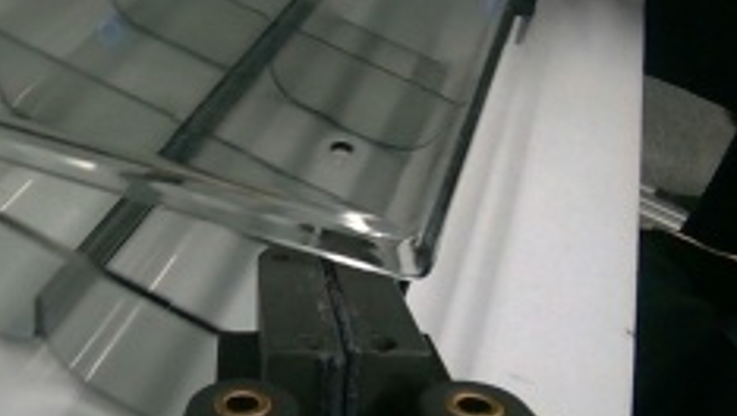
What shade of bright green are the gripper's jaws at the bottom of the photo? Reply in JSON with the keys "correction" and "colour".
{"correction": "The gripper's jaws are not bright green.", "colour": "black or very dark grey"}

Camera-wise, the spot at (562, 398) or the spot at (433, 408), which is closer? Format: JSON
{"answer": "spot at (433, 408)"}

Does the camera see the point near (124, 77) from a shorter distance than the spot at (590, 165)? Format: JSON
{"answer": true}

How much distance lies between the spot at (562, 398) and the point near (124, 77), point to point in cm? Format: JSON
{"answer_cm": 15.4}

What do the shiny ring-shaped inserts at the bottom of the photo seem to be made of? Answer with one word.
Brass

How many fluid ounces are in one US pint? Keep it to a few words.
16 fluid ounces

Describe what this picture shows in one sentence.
A dark gripper reaches up from the bottom edge toward the rounded corner of a clear, see-through object that lies over a pale surface.

Along the viewing direction, how far away is the spot at (64, 370) in cm? Format: JSON
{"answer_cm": 14.2}

